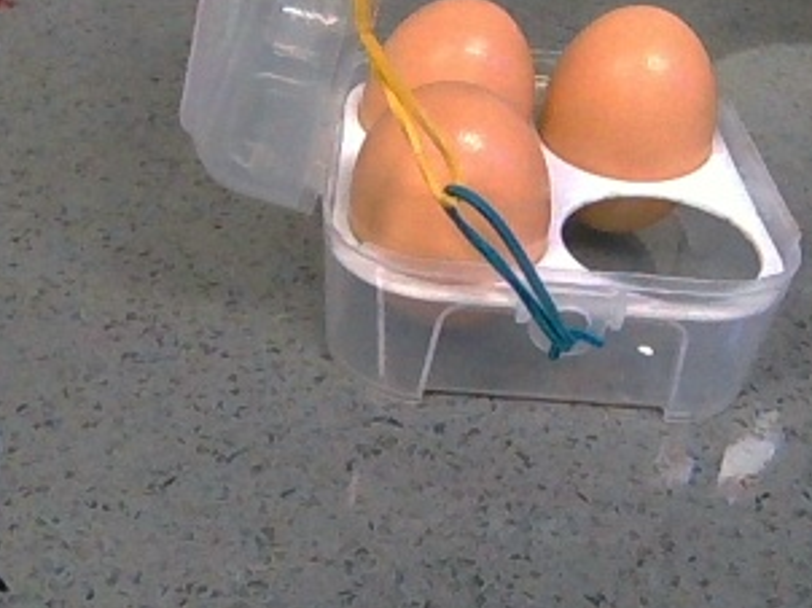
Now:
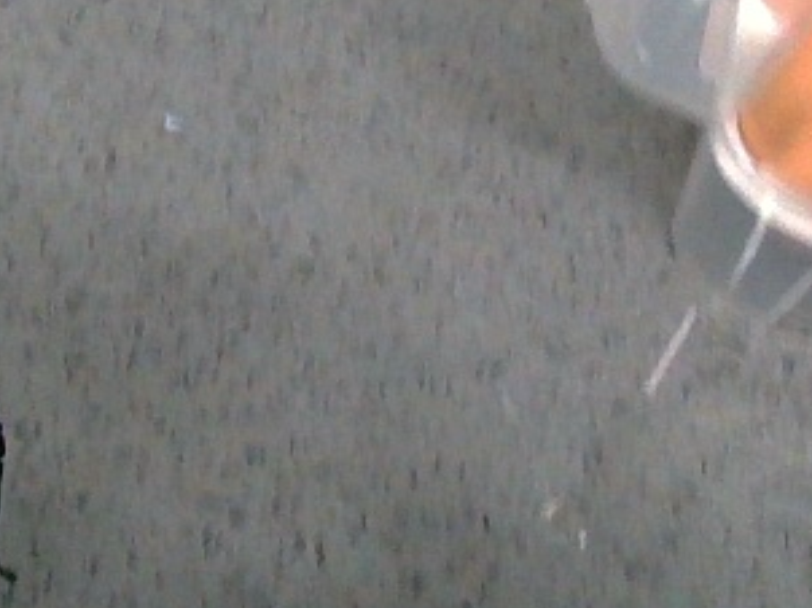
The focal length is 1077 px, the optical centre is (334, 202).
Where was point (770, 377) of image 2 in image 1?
[424, 440]
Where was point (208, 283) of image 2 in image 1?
out of view
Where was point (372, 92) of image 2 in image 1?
[38, 273]
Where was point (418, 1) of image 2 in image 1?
[80, 195]
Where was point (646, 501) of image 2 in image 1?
[320, 566]
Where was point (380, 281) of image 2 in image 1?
[50, 426]
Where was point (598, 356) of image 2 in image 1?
[264, 452]
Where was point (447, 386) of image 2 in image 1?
[120, 503]
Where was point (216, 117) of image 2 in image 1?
out of view
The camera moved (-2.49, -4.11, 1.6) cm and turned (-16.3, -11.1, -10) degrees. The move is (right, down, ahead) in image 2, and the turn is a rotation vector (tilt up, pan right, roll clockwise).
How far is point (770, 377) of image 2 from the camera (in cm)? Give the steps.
Match in image 1: (424, 440)
Lens distortion: small
Without the rotation = (424, 440) rotated by (16.3, 11.1, 10) degrees = (619, 164)
Parallax in y = 164 - 377 = -213 px
Pixels from centre = 164 - 202 = -38 px
Depth = (focal length × move down - pixels from centre × move ahead) / parallax = (1077 × (-4.11) - (-38) × 1.6) / (-213) = (-4426.47 - (-60.8)) / (-213) = -4365.67 / (-213) = 20.5 cm
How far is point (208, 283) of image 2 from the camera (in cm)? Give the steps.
Match in image 1: out of view, so can't triangulate
Estimated depth ≈ 21.0 cm
